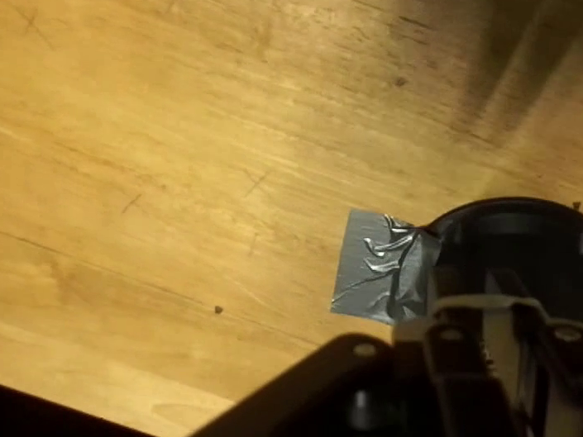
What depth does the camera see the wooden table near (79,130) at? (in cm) 28.4 centimeters
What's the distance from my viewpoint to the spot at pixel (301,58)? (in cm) 23.7 centimeters
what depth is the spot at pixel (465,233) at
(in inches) 10.2 inches
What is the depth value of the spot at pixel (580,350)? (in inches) 4.3 inches
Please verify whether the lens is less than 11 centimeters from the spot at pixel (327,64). Nope
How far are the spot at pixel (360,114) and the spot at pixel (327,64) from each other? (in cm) 2.4 centimeters
